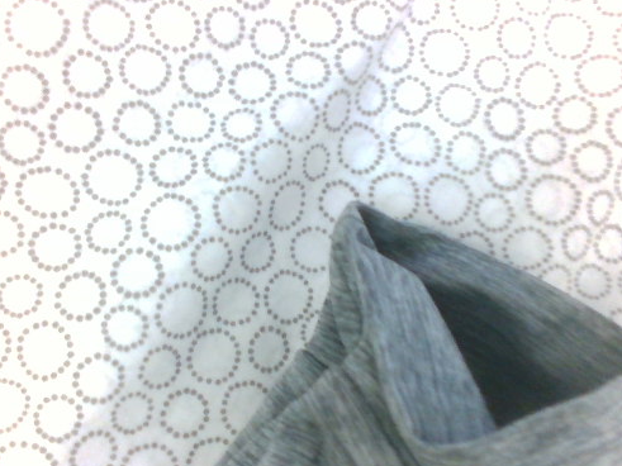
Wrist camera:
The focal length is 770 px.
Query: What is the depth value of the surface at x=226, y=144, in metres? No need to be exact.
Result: 0.22 m
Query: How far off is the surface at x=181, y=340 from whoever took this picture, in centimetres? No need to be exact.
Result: 22 cm
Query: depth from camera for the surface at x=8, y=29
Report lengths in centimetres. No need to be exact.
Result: 21 cm
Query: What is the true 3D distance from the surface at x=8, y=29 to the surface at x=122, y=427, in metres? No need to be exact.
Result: 0.11 m
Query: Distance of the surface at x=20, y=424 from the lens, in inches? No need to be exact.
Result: 8 in
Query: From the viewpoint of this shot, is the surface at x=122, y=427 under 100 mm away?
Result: no
